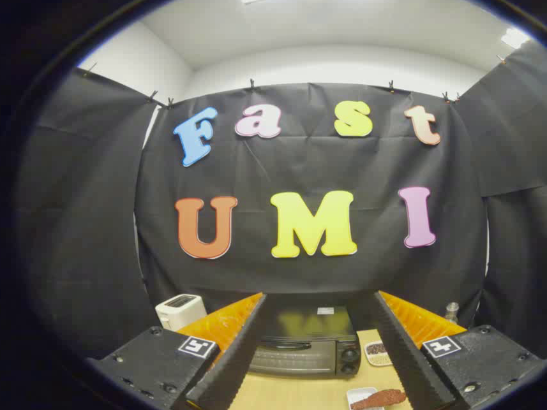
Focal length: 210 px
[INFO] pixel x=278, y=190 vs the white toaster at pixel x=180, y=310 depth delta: 30.4 cm.
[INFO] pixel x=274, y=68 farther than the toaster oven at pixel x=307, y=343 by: 79.0 cm.
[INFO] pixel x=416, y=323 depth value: 7.1 cm.
